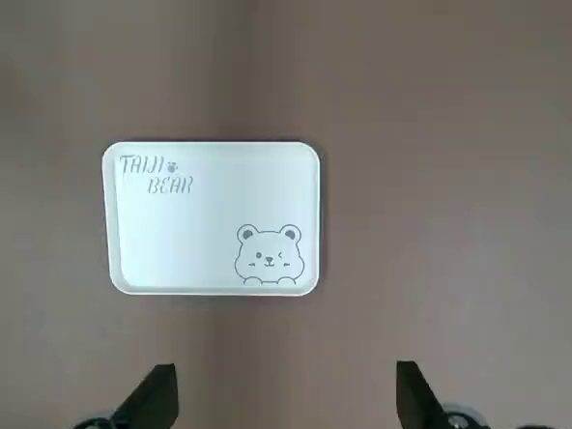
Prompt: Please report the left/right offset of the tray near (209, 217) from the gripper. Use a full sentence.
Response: The left/right gap between the gripper fingers and the tray near (209, 217) measures 5.5 inches to the left.

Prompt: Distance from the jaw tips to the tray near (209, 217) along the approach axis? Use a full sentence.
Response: Only counting the approach direction, the tray near (209, 217) is forward of the fingertip plane by 15.5 inches.

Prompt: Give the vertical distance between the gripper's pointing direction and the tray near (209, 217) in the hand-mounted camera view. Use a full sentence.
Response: In the gripper's frame, the tray near (209, 217) sits relative to its pointing line, up or down, at 1.3 inches up.

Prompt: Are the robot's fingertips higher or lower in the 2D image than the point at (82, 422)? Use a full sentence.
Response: In the 2D image, the robot's fingertips appear higher than the point at (82, 422).

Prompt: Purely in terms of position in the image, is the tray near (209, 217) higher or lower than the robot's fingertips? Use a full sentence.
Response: In the image, the tray near (209, 217) appears higher than the robot's fingertips.

